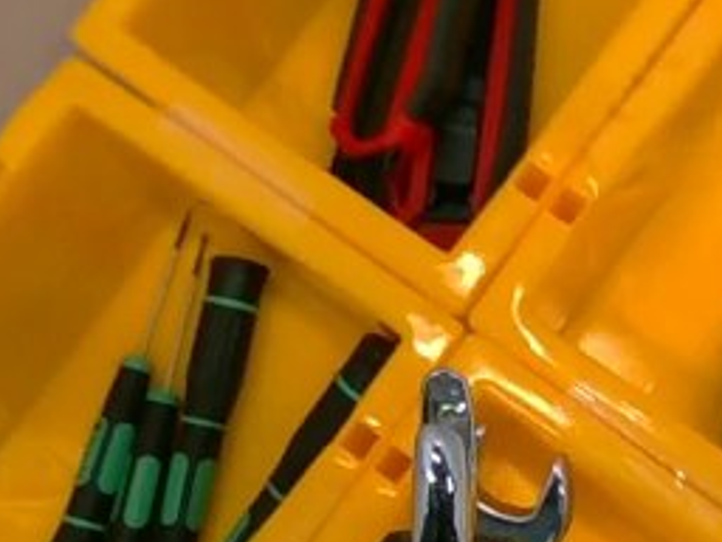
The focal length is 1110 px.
Tell me the distance between the camera and the spot at (314, 532). -> 239 millimeters
Along the viewing direction, how far away is the spot at (201, 241)? -> 342 millimeters
Farther one, the spot at (94, 376) or the spot at (655, 478)? -> the spot at (94, 376)
Let me know the depth of the spot at (480, 526). -> 240 millimeters
The spot at (351, 38) and the spot at (314, 532): distance? -> 144 millimeters
Need depth of the spot at (351, 38) from the camera. -> 319 millimeters
